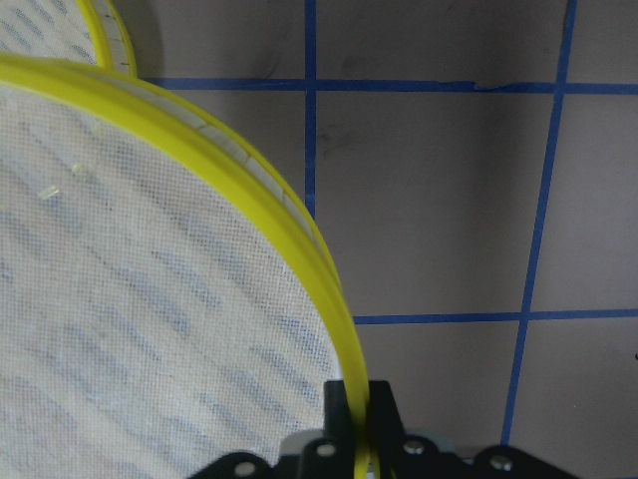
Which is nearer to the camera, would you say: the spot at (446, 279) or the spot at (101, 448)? The spot at (101, 448)
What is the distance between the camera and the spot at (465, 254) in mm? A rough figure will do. 474 millimeters
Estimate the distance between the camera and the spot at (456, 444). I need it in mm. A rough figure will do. 546 millimeters
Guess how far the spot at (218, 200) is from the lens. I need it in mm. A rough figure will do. 136 millimeters
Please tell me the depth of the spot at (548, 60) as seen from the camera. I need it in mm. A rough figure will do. 422 millimeters
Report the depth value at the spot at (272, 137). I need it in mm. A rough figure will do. 425 millimeters
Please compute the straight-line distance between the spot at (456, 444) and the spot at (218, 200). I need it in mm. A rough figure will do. 519 millimeters
